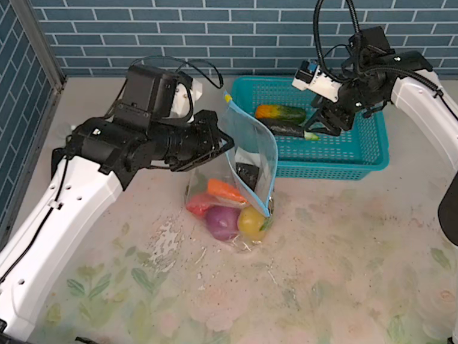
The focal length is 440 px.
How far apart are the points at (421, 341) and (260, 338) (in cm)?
29.9
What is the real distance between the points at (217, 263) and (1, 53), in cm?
67.6
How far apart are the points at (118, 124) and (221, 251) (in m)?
0.456
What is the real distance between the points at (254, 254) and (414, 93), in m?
0.473
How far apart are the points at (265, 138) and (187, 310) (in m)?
0.368
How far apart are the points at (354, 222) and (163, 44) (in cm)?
66.5
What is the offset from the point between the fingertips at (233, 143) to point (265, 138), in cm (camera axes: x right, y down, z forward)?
5.5, -0.7, 4.2
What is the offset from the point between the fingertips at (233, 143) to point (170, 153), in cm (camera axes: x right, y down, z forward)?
-8.2, 0.7, -12.4
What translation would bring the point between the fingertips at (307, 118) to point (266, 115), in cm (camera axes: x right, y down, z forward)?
-8.0, -0.6, 18.1
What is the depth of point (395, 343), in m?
0.810
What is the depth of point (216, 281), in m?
0.877
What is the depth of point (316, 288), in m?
0.873
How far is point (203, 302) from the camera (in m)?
0.853
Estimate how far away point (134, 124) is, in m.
0.558
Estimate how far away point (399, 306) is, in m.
0.850
